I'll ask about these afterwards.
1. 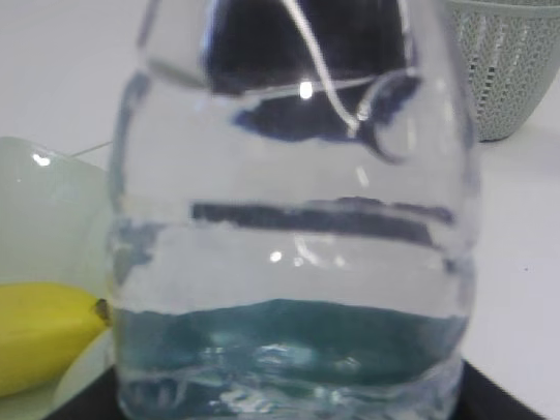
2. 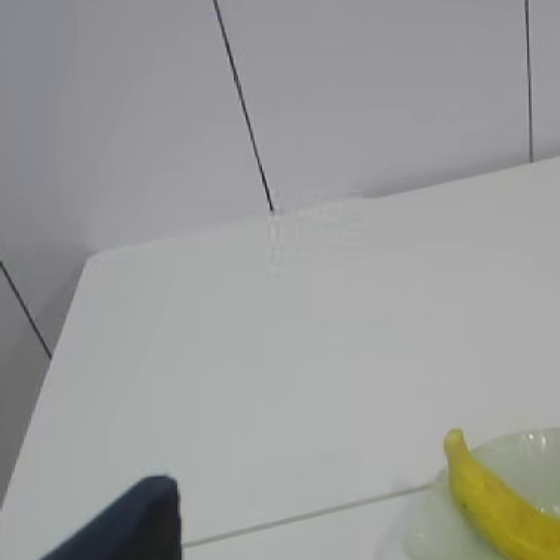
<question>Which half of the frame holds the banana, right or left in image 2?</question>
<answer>Right.</answer>
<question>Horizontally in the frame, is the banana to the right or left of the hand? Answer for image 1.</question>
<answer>Left.</answer>
